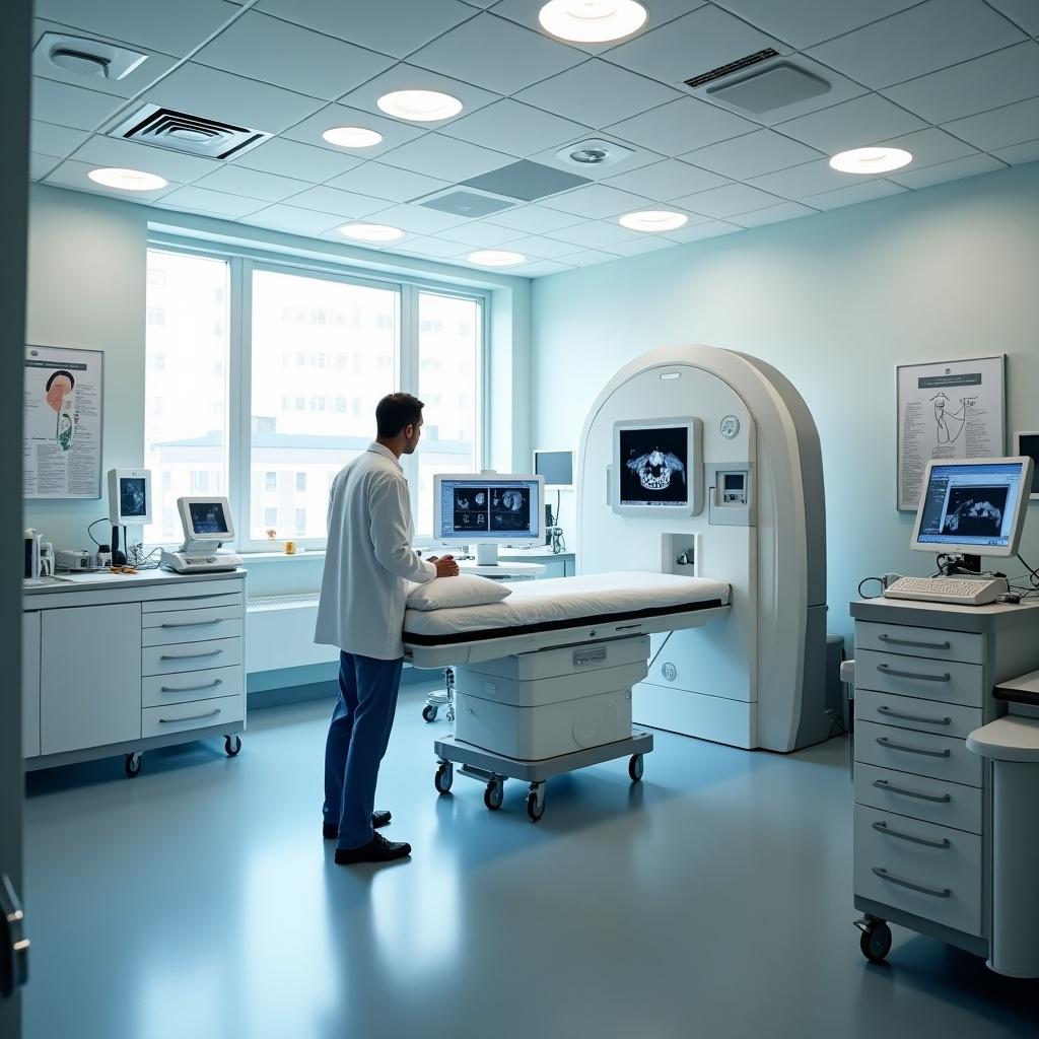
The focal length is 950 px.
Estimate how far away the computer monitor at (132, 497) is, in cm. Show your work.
Edge pixels: (127, 469), (127, 526)
Real span ≈ 28.4 cm
Span in the image = 526 − 469 = 57 px
Depth = focal length × real span ÷ span in the image = 950 × 28.4 ÷ 57 = 473.3 cm
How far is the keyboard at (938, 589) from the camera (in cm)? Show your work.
Edge pixels: (885, 589), (1007, 592)
Real span ≈ 34.6 cm
Span in the image = √((1007 − 885)² + (592 − 589)²) = 122 px
Depth = focal length × real span ÷ span in the image = 950 × 34.6 ÷ 122 = 269.4 cm
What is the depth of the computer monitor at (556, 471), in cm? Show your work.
Edge pixels: (534, 469), (573, 469)
Real span ≈ 27.5 cm
Span in the image = 573 − 534 = 39 px
Depth = focal length × real span ÷ span in the image = 950 × 27.5 ÷ 39 = 669.9 cm
